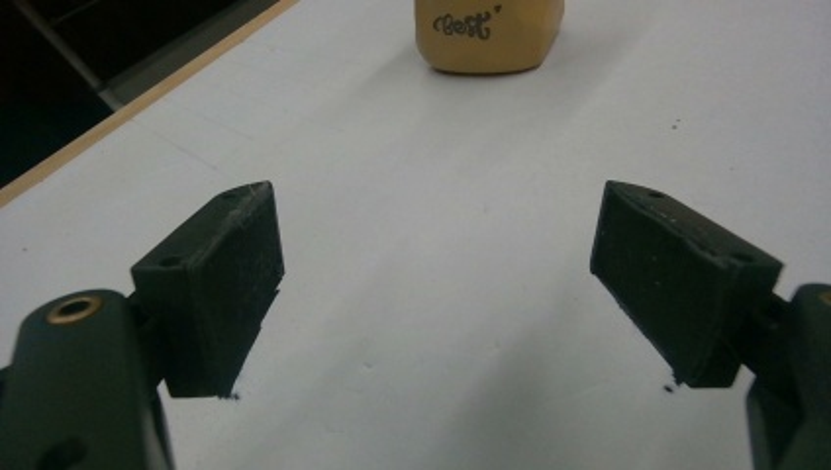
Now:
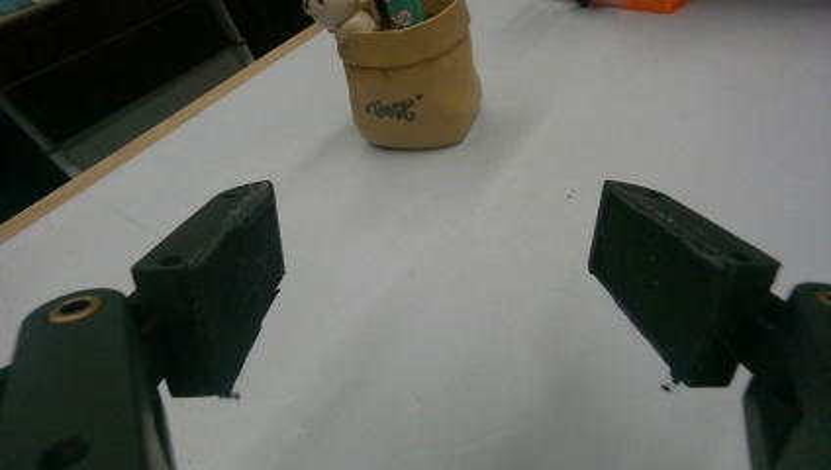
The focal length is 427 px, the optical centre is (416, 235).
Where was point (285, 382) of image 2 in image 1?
[346, 320]
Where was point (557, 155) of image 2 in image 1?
[657, 81]
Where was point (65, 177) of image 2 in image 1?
[110, 111]
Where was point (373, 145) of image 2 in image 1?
[436, 70]
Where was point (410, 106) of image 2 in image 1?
[485, 21]
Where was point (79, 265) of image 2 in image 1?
[130, 192]
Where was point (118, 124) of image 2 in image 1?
[161, 62]
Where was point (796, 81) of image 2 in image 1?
out of view
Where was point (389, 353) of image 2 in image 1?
[461, 294]
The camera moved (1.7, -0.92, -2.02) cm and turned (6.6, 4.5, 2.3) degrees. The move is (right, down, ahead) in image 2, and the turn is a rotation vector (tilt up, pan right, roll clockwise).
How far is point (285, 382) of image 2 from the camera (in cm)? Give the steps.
Same point in image 1: (346, 320)
Lens distortion: small
Corrected for the turn = (346, 320) rotated by (-6.6, -4.5, -2.3) degrees = (313, 378)
Shift in x = 313 − 285 = 28 px
Pixels from centre = 313 − 416 = -103 px
Depth = (focal length × move right − pixels from centre × move ahead) / shift = (427 × 1.7 − (-103) × (-2.02)) / 28 = (725.9 − 208.06) / 28 = 517.84 / 28 = 18.5 cm
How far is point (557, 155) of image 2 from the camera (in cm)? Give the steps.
Same point in image 1: (657, 81)
Lens distortion: small
Corrected for the turn = (657, 81) rotated by (-6.6, -4.5, -2.3) degrees = (602, 131)
Shift in x = 602 − 557 = 45 px
Pixels from centre = 602 − 416 = 186 px
Depth = (focal length × move right − pixels from centre × move ahead) / shift = (427 × 1.7 − 186 × (-2.02)) / 45 = (725.9 − (-375.72)) / 45 = 1101.62 / 45 = 24.5 cm
